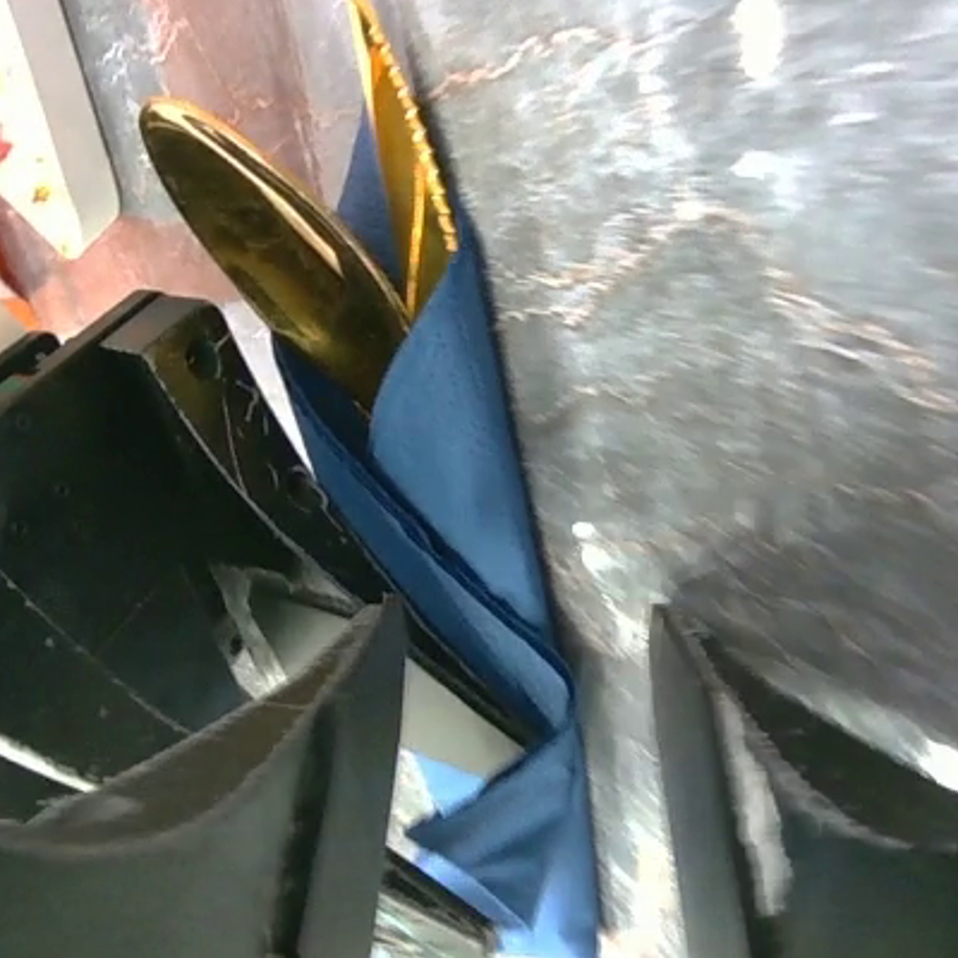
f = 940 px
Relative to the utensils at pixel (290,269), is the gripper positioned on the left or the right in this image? right
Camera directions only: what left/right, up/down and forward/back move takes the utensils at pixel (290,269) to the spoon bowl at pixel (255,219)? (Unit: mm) left 5, up 8, back 5
